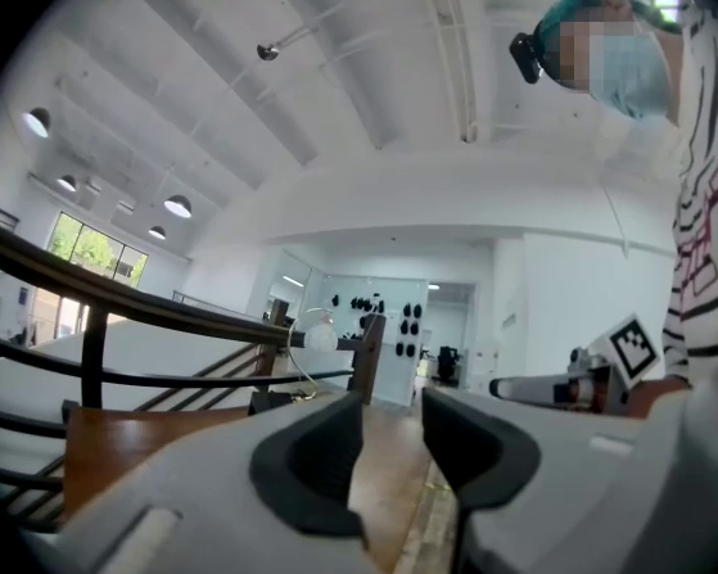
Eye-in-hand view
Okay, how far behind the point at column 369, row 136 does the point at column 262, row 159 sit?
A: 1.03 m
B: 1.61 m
A
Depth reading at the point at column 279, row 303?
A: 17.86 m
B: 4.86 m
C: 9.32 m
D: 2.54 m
D
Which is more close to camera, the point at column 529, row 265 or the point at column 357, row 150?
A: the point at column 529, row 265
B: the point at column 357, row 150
A
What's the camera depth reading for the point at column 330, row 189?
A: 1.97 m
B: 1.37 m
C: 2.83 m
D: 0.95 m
C
